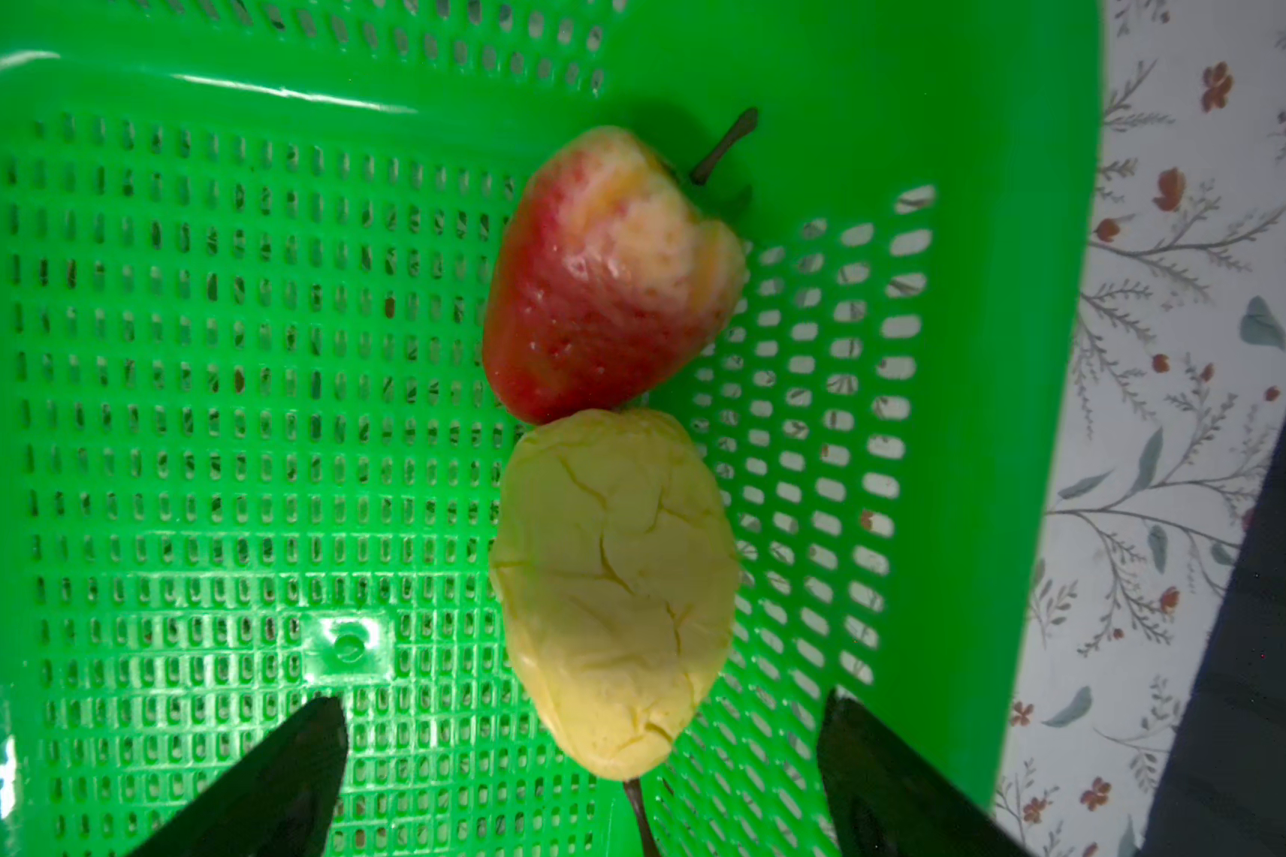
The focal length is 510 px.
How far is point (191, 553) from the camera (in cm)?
15.1
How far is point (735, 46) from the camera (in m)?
0.11
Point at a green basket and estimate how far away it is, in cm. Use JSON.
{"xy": [203, 195], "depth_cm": 13.8}
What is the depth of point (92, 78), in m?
0.13
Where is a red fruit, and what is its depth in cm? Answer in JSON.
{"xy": [619, 279], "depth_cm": 11.1}
